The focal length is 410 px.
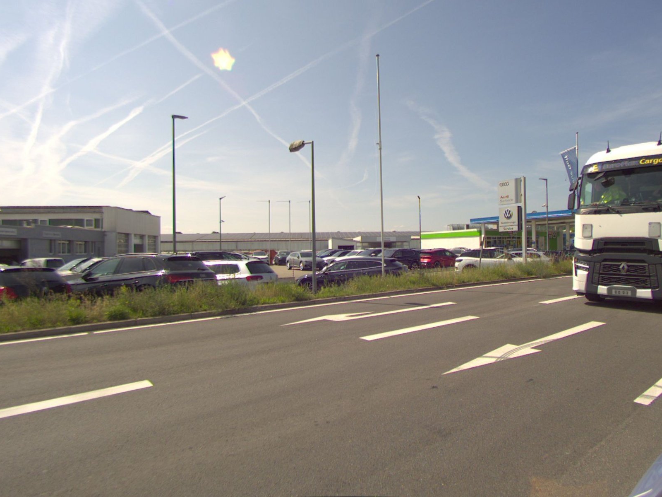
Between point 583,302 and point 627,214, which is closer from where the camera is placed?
point 627,214

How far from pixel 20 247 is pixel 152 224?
24.8 m

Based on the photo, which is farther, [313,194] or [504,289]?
[504,289]

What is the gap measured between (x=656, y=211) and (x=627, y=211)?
0.55 metres

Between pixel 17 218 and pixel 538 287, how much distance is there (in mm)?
55479

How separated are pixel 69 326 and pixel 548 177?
42.4m

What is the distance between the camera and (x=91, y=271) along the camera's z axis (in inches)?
407

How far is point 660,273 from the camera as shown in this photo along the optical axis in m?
8.48

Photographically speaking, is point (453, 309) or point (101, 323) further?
point (453, 309)

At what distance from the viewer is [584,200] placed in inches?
392

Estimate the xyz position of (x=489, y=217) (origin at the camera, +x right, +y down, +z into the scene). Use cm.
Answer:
(2186, -409, 5550)

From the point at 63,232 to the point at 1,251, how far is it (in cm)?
626

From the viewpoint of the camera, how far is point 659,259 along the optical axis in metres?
8.55

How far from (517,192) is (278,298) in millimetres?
15109

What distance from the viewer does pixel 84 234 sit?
45.0 meters

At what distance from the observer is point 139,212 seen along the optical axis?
2359 inches

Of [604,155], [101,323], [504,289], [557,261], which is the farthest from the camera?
[557,261]

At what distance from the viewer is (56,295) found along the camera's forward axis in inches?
305

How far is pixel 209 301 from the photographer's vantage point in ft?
29.4

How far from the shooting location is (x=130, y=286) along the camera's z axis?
329 inches

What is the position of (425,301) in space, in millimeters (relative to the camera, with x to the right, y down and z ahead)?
(2429, 1300, 10457)

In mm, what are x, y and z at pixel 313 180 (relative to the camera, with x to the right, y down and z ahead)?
(-462, -1763, 11080)

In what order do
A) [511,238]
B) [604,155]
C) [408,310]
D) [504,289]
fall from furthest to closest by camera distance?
[511,238] > [504,289] > [604,155] > [408,310]
